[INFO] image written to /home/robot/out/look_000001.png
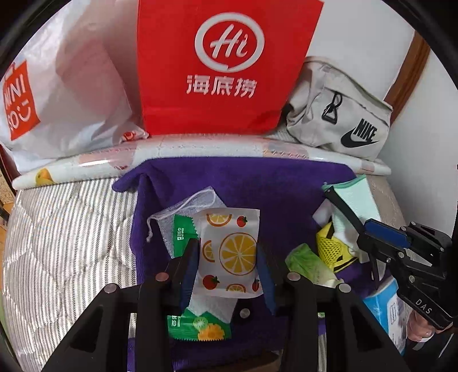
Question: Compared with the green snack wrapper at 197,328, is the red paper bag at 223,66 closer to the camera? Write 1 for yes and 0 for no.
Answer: 0

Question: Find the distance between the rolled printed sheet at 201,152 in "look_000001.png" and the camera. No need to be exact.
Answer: about 203 mm

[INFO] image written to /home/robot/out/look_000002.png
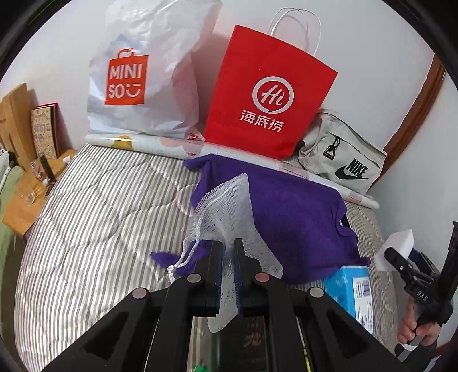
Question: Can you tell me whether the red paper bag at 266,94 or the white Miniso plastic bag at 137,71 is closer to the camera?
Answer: the white Miniso plastic bag

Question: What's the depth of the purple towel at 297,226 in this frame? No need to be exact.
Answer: about 321 mm

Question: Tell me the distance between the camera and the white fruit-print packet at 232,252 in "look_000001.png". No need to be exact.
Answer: about 113 mm

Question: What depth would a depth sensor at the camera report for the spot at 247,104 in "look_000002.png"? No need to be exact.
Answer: about 321 mm

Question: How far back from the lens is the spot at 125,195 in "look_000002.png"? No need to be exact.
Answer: about 259 mm

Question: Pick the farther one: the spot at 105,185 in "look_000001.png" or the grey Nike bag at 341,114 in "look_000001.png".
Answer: the grey Nike bag at 341,114 in "look_000001.png"

